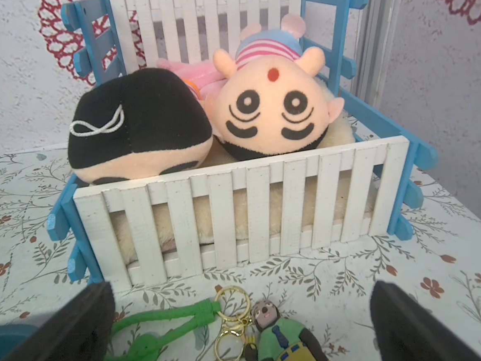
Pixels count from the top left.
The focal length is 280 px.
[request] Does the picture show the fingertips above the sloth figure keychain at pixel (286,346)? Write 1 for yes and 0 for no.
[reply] 1.
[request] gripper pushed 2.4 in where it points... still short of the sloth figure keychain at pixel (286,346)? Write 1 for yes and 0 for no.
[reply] 0
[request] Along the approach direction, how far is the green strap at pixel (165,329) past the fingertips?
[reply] Around 2.8 in to go.
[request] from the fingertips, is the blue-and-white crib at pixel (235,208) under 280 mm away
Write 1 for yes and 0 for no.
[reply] 1
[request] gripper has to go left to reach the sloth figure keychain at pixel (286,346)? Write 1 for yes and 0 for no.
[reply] 0
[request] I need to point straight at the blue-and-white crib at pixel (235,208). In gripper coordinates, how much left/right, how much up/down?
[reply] The alignment correction needed for the blue-and-white crib at pixel (235,208) in the end effector's frame is 0.2 in left and 2.5 in down.
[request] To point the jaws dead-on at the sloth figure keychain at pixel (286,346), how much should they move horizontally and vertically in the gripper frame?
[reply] Move the gripper 1.1 in right and 4.3 in down.
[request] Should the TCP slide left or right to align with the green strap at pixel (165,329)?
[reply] It's left for the green strap at pixel (165,329).
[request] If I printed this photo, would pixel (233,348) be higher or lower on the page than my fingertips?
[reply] Pixel (233,348) is lower in the photo.
